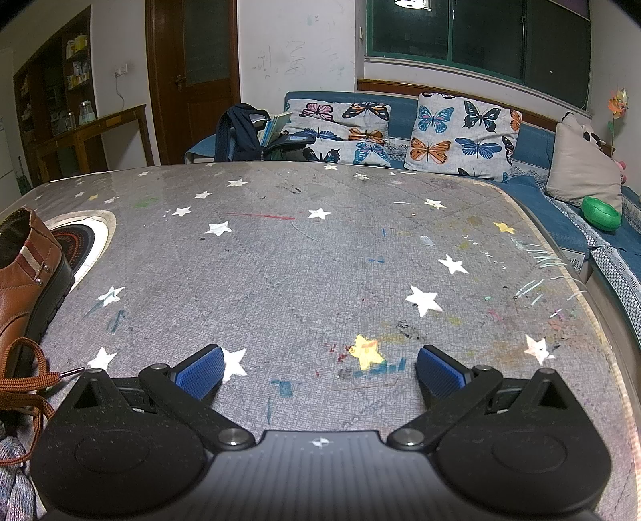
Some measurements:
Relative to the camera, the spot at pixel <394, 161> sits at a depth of 1.432 m.
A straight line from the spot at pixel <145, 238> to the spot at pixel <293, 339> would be 0.199 m long.
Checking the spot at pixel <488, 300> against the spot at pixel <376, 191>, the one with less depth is the spot at pixel <488, 300>.
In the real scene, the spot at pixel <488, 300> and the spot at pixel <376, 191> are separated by 0.196 m, point to point.
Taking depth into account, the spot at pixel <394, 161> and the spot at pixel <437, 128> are 0.303 m apart.
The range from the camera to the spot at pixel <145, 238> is 0.259 m.
